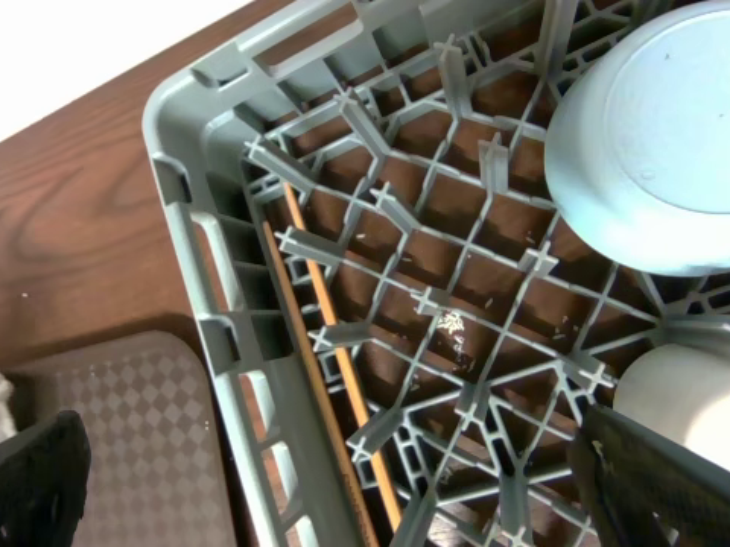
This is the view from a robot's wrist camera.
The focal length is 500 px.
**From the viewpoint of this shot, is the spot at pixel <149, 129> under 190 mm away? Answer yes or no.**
No

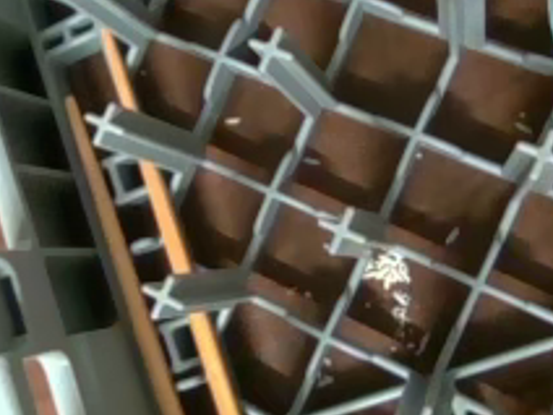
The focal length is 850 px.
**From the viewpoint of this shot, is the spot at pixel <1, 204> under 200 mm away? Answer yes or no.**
No

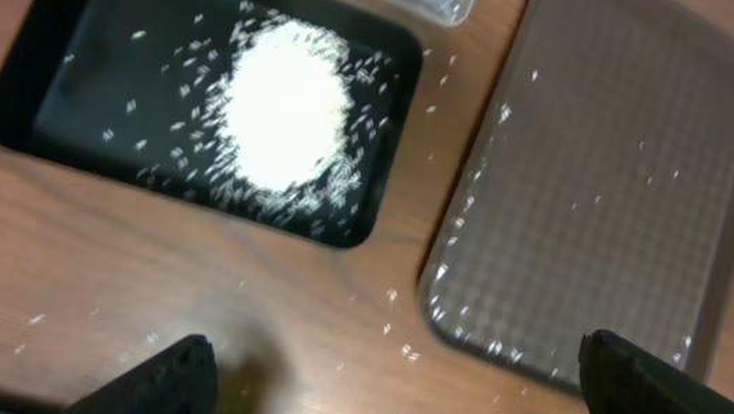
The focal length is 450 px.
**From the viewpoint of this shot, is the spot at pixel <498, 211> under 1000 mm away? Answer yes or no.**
Yes

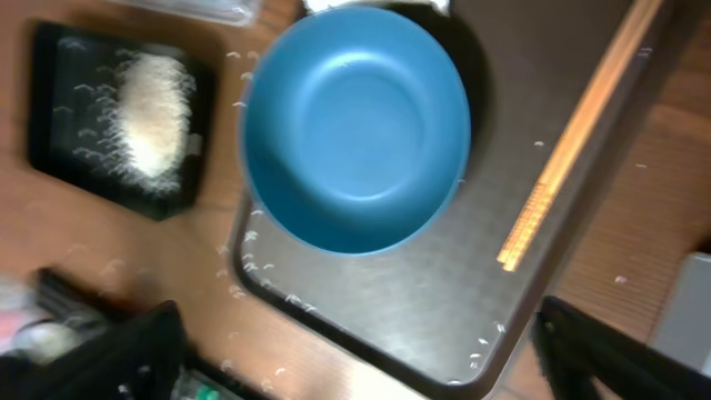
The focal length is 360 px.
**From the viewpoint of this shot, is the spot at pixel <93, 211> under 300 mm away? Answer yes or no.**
No

